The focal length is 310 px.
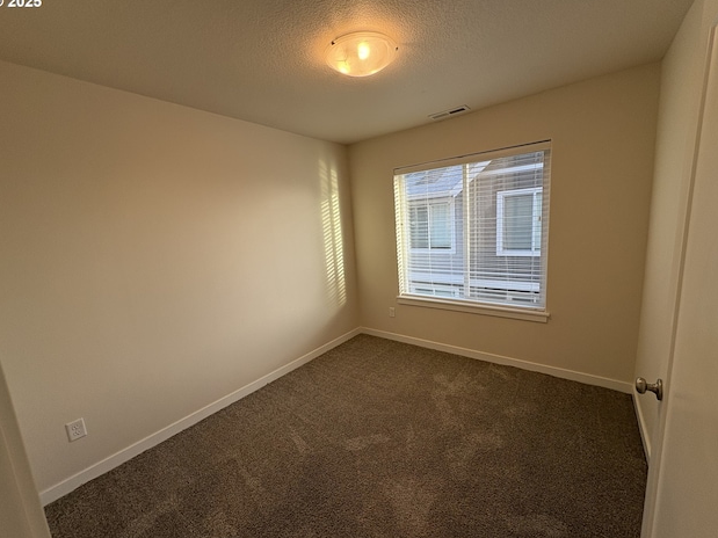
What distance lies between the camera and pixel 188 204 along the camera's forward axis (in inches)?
90.8

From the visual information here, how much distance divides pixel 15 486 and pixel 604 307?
306cm

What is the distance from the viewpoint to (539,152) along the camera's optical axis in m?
2.54

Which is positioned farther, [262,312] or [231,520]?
[262,312]

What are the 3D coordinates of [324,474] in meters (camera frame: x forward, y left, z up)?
(1.81, 0.20, -1.19)

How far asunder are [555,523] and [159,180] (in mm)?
2969

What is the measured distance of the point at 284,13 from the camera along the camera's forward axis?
138 cm

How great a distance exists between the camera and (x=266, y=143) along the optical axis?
2.80m

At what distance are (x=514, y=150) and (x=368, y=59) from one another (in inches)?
62.5

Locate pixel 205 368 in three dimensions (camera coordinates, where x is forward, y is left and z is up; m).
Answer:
(2.45, 1.20, -0.78)

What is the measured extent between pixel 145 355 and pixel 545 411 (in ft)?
9.22

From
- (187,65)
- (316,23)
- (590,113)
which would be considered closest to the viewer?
(316,23)

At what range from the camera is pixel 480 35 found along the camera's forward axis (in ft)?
5.27

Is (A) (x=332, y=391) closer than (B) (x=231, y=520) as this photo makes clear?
No

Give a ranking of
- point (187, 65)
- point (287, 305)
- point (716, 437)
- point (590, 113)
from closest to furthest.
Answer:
point (716, 437)
point (187, 65)
point (590, 113)
point (287, 305)

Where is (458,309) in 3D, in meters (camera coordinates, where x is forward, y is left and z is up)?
(3.17, -1.01, -0.41)

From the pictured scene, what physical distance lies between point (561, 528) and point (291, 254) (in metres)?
2.65

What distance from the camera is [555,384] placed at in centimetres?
257

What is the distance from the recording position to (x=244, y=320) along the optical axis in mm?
2699

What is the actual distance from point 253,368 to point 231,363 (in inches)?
9.1

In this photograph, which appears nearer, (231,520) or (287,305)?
(231,520)

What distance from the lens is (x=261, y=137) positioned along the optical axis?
2757 millimetres

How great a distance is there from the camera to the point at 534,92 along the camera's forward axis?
2401mm
